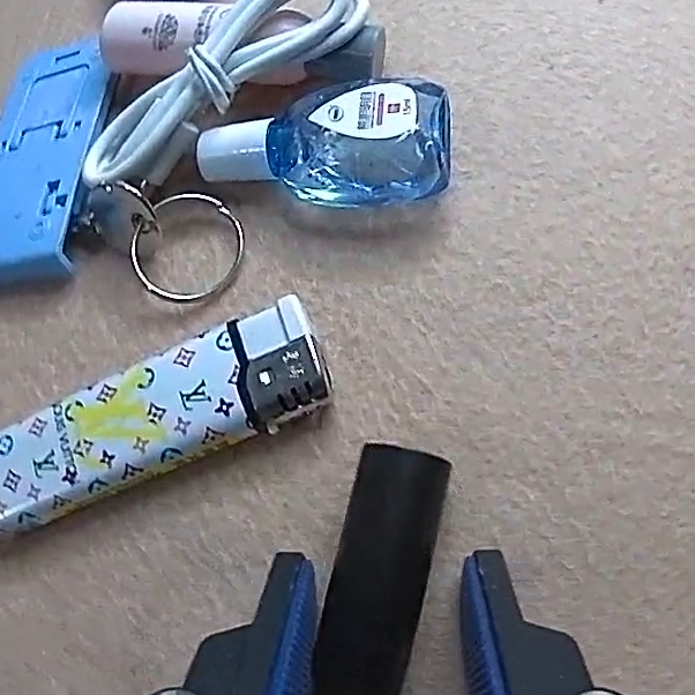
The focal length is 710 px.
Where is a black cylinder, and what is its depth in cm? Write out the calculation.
Position in the image: (383, 582)
Opposite edges: (329, 584), (423, 607)
Apparent span = √((423 - 329)² + (607 - 584)²) = 97 px
Real span ≈ 1.7 cm
Distance from the camera = focal length · real span / apparent span = 710 · 1.7 / 97 = 12.4 cm
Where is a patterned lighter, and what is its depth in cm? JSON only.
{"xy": [141, 432], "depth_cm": 13.1}
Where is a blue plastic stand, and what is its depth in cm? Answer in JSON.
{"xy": [25, 178], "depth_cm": 15.8}
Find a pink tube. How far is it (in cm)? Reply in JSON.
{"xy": [164, 34], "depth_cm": 15.1}
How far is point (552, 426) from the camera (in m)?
0.13
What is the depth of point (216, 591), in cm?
13.2
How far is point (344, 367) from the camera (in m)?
0.14
